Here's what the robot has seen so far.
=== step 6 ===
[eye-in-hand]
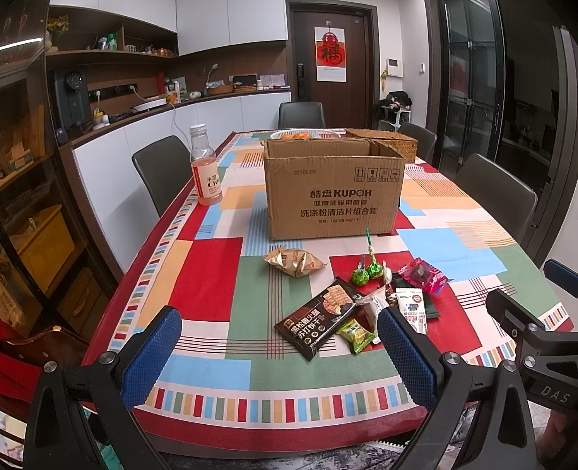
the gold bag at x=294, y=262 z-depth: 334 millimetres
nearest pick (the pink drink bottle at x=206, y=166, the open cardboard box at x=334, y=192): the open cardboard box
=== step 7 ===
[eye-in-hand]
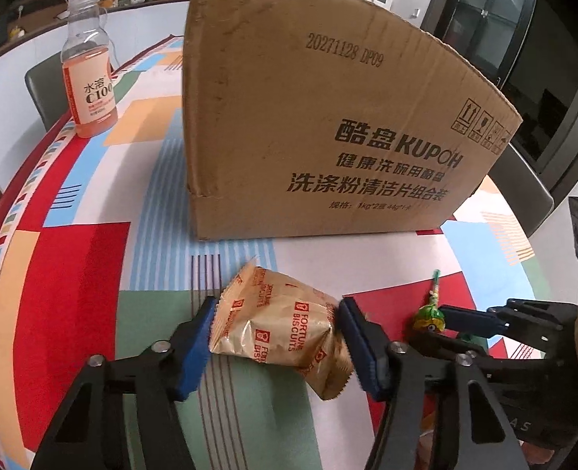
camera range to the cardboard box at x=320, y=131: 98 millimetres
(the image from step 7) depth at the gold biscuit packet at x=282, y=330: 96 millimetres
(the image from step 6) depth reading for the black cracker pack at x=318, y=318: 272 millimetres
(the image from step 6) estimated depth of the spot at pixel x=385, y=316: 102 millimetres
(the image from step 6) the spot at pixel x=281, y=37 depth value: 1563 millimetres
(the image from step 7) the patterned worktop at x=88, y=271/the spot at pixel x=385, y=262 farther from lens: the spot at pixel x=385, y=262
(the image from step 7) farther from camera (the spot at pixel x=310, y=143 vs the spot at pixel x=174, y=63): the spot at pixel x=174, y=63
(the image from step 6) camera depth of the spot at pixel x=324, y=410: 191 millimetres
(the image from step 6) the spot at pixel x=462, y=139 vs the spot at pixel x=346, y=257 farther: the spot at pixel x=462, y=139
